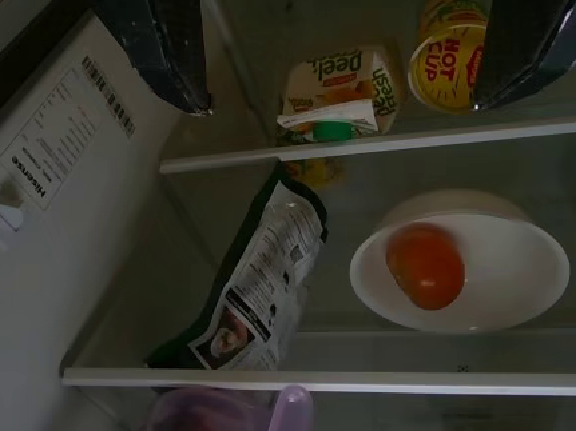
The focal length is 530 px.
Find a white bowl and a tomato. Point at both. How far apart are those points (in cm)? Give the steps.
White bowl: pixel (517, 264), depth ≈ 43.0 cm
Tomato: pixel (422, 256), depth ≈ 42.4 cm
Difference in the image plane ≈ 8.0 cm
Depth difference = 43.0 - 42.4 = 0.6 cm
Total distance = √(difference in the image plane² + depth difference²) = √(8.0² + 0.6²) = 8.0 cm
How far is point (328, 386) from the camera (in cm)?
27.2
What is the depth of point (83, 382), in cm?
32.8
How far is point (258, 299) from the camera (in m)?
0.37
